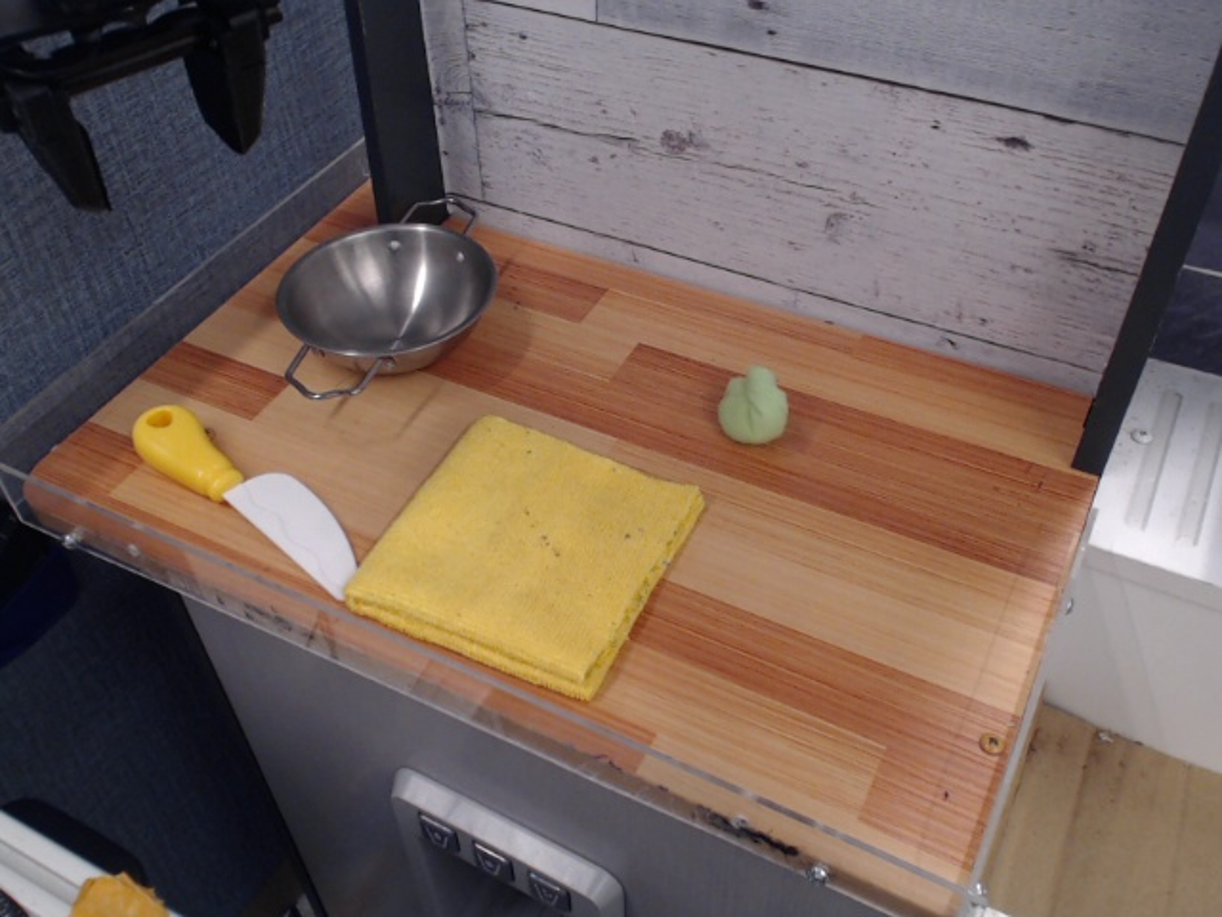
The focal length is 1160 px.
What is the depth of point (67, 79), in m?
0.348
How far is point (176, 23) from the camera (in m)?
0.364
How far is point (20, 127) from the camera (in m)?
0.348
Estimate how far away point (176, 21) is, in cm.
36.4
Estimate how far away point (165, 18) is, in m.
0.365
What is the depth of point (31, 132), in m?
0.343
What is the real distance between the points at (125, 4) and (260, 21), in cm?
5.1
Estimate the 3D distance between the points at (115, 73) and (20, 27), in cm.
3.4
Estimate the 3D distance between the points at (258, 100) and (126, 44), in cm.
4.5
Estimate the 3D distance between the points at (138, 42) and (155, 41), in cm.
0.5
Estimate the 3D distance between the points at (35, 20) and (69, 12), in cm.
1.0
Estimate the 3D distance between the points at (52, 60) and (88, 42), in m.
0.013
